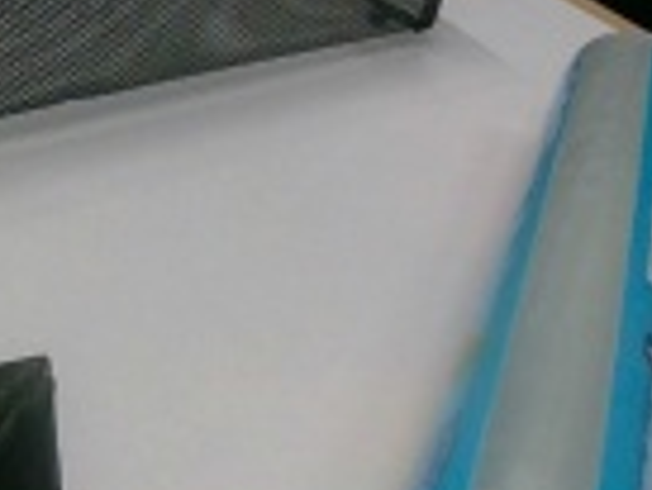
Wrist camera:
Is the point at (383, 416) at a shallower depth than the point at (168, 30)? Yes.
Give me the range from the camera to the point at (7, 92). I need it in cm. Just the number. 38
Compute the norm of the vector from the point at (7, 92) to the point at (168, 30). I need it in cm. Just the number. 7
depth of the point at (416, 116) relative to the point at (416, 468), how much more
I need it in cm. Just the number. 18
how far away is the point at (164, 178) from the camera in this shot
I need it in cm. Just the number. 39
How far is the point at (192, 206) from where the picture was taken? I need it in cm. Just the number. 38
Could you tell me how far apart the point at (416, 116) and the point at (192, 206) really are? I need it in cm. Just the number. 13
